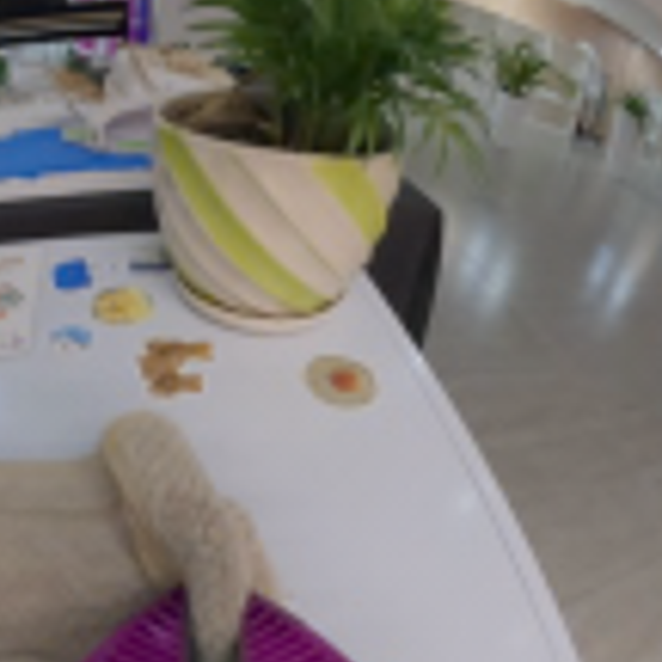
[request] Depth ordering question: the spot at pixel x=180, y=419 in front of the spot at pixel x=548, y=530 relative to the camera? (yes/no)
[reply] Yes.
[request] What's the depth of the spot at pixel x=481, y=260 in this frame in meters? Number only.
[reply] 2.58
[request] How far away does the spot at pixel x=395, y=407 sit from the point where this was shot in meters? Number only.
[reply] 0.37
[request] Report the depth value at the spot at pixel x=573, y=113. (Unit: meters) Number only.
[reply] 5.99
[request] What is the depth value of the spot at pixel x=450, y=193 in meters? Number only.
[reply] 3.27
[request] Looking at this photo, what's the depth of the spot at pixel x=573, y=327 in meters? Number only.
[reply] 2.28
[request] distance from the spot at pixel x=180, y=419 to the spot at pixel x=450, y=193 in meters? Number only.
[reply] 3.22
